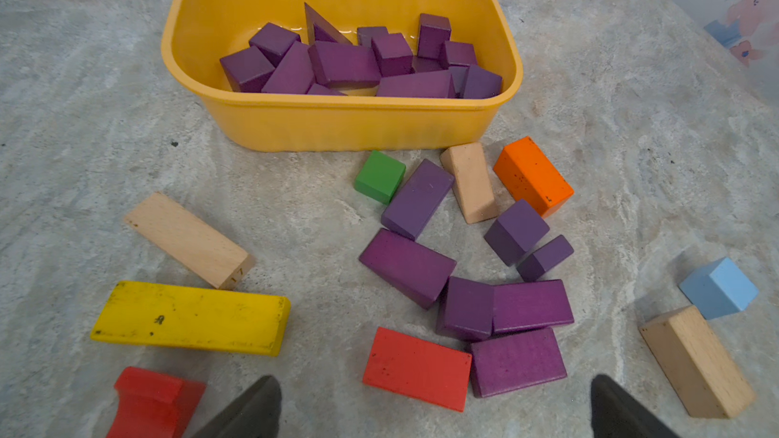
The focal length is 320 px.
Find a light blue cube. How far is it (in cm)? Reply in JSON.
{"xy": [718, 286], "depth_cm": 23.8}
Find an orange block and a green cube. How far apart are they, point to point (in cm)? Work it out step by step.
Orange block: pixel (533, 176), depth ~ 25.1 cm
Green cube: pixel (380, 176), depth ~ 24.2 cm
Offset across the image ~ 11.8 cm
Depth offset = 25.1 - 24.2 = 0.9 cm
Total distance = sqrt(offset across the image**2 + depth offset**2) = sqrt(11.8**2 + 0.9**2) = 11.8 cm
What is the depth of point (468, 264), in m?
0.239
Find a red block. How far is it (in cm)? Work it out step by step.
Position in the image: (416, 368)
Edge pixels: (370, 354), (468, 384)
Apparent size = sqrt((468 - 370)**2 + (384 - 354)**2) = 102 px
Real size ~ 6.0 cm
Distance = focal length * real size / apparent size = 320 * 6.0 / 102 = 18.8 cm
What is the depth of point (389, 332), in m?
0.194
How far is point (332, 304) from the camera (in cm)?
20.8
